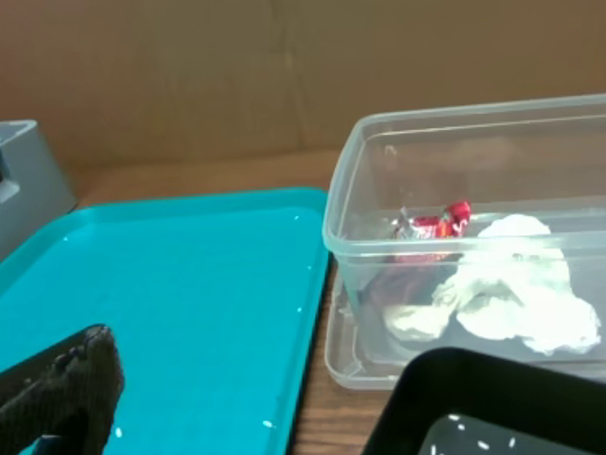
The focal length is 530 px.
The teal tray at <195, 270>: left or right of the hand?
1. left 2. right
1.
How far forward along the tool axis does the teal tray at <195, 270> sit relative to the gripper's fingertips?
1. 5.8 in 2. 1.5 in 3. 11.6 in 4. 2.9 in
3.
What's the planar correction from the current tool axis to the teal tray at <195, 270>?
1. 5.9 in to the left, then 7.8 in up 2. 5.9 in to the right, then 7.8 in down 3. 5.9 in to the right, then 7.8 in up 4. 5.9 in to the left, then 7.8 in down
4.
